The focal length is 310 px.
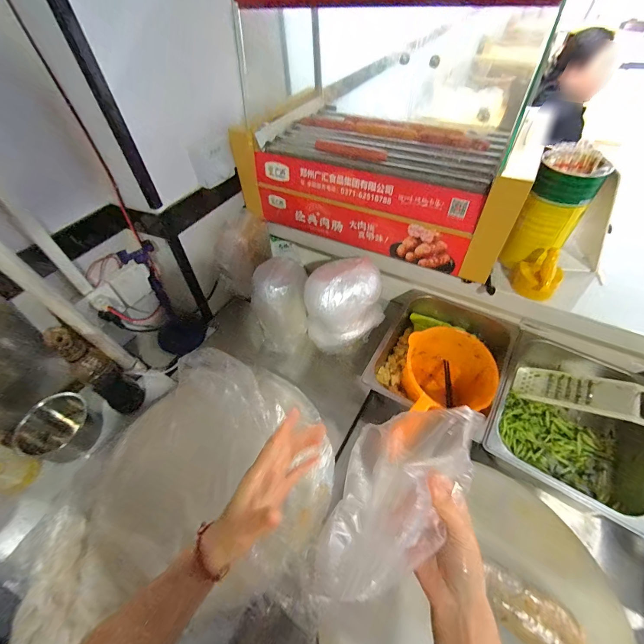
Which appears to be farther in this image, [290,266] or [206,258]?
[206,258]

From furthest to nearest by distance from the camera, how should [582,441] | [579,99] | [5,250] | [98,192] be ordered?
[579,99]
[98,192]
[5,250]
[582,441]

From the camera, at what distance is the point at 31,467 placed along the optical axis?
0.612 metres

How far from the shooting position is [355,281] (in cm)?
62.0

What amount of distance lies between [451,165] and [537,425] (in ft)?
1.840

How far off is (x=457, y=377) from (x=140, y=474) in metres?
0.710

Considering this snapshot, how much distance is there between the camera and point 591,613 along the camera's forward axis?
0.475m

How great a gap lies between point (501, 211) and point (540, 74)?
1466 millimetres

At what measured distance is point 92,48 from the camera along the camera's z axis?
1.543ft

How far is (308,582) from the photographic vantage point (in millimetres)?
473

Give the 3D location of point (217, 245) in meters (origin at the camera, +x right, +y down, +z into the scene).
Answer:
(-0.250, -0.183, 0.749)

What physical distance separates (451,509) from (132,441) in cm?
58.3

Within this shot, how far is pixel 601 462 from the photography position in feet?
2.072

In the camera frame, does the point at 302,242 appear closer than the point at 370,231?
No

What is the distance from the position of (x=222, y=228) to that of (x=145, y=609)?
670 millimetres

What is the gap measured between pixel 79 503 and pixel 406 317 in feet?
2.514

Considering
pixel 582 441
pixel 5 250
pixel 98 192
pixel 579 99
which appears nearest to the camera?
pixel 582 441

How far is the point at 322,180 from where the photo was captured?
63.8cm

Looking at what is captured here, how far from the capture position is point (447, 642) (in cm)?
28.4

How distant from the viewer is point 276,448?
32.8 cm

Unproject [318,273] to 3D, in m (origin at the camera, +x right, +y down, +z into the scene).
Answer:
(-0.006, -0.105, 0.668)

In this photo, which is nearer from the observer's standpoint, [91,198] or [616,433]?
[616,433]

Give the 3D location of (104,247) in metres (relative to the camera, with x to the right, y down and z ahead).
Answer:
(-0.486, -0.166, 0.694)
